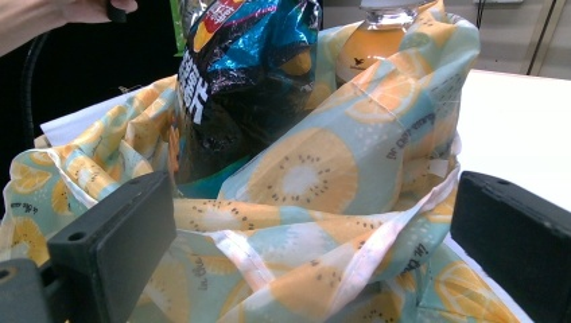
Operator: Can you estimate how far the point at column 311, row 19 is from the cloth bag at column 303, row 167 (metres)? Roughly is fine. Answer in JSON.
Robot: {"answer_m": 0.08}
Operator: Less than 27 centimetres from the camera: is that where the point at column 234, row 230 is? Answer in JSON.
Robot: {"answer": true}
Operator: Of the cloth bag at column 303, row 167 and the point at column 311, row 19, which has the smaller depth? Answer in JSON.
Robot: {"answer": "cloth bag at column 303, row 167"}
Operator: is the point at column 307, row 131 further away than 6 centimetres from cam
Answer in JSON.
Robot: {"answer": true}
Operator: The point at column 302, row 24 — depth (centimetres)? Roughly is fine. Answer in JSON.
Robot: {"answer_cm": 15}
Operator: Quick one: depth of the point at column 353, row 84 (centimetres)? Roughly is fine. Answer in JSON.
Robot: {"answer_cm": 13}
